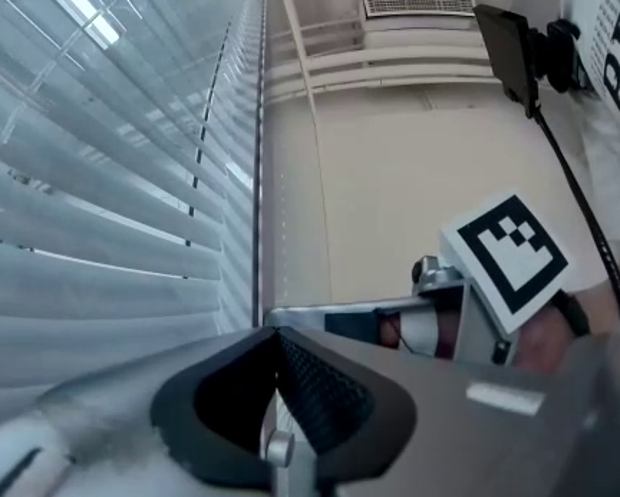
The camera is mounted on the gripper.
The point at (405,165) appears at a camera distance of 1.5 meters.
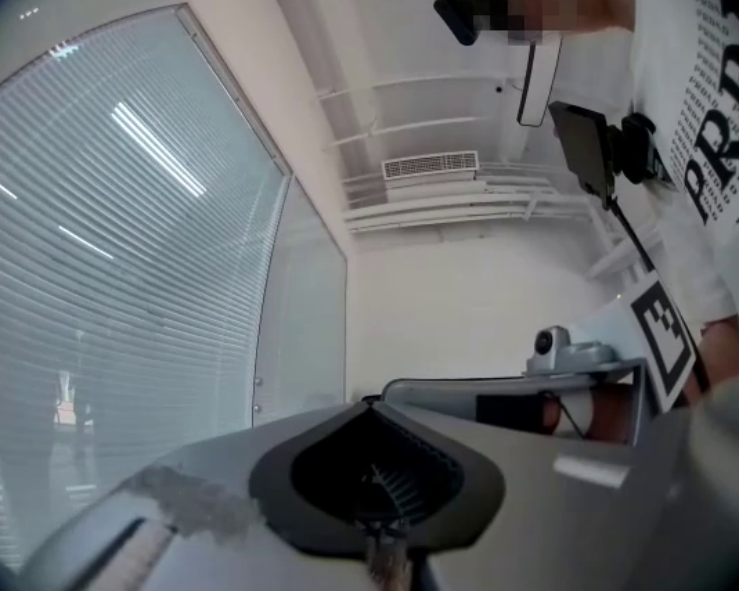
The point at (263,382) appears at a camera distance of 0.8 meters.
